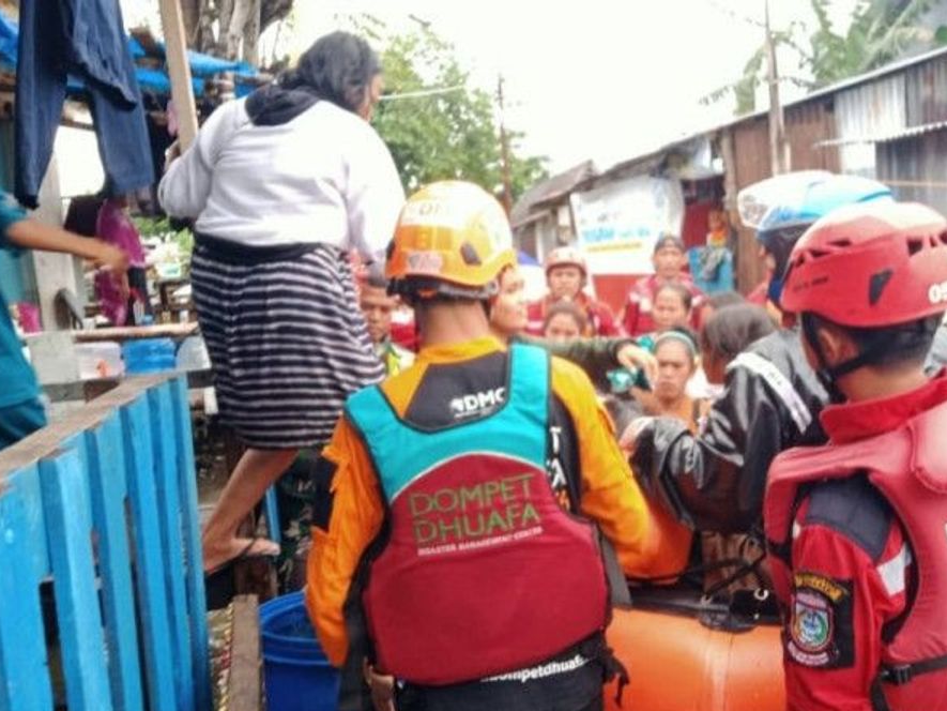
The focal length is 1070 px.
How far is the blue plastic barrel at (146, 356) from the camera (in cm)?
644.1
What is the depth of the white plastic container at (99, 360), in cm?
606.2
